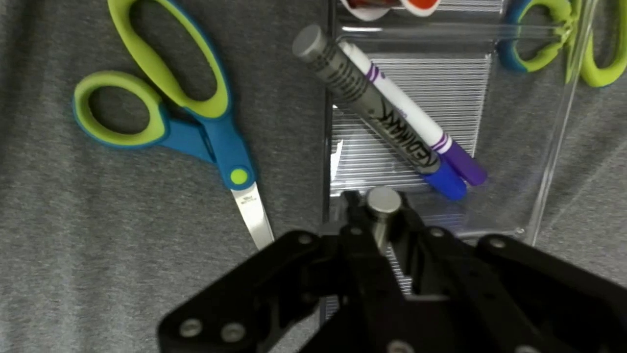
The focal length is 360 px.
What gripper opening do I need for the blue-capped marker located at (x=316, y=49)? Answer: approx. 0.014 m
